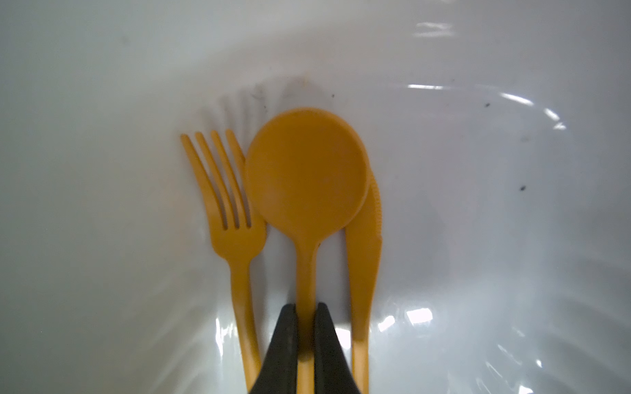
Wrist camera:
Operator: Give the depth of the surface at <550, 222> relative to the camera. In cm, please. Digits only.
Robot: 8.6
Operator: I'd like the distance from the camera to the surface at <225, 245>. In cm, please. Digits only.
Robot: 9.2
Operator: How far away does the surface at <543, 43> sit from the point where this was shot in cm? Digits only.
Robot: 7.2
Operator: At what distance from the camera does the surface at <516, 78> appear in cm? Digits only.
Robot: 7.4
